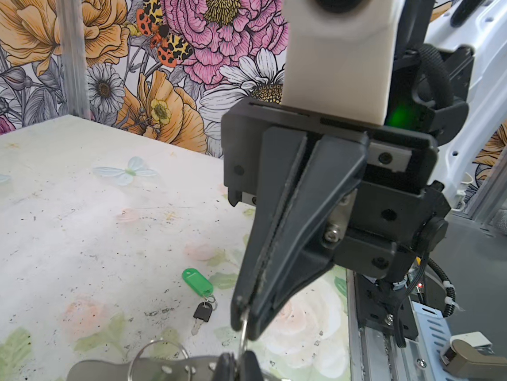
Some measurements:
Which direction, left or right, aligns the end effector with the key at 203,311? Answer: left
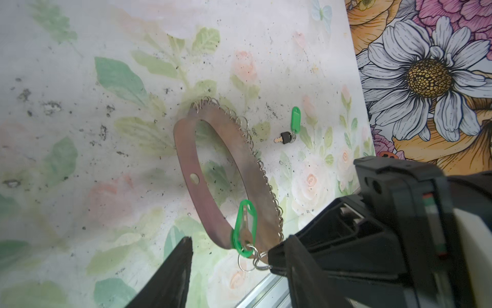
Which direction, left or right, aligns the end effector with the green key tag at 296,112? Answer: right
